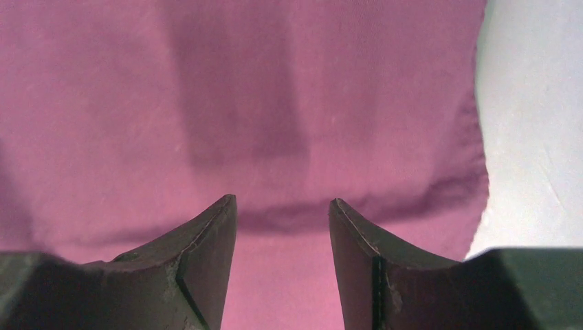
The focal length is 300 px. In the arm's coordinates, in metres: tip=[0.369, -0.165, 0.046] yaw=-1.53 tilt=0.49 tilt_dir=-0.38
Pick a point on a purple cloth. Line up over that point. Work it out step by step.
Purple cloth: at (292, 103)
Where the gripper would land: (270, 174)
Gap right in the image ~ 0.014 m
Gap up in the image ~ 0.043 m
Image right, in the arm's axes = (cos(yaw), sin(yaw)) = (cos(-1.53), sin(-1.53)) = (0.041, -0.999)
Image up, in the arm's axes = (-sin(yaw), cos(yaw)) = (0.999, 0.041)
Move = gap right * image right + gap up * image up = 0.014 * (0.041, -0.999) + 0.043 * (0.999, 0.041) = (0.044, -0.012) m
New position = tip + move = (0.369, -0.165) + (0.044, -0.012) = (0.413, -0.177) m
Distance to move = sqrt(0.044**2 + (-0.012)**2) = 0.046 m
Lined up already (within 0.02 m)? 0.046 >= 0.02, so no
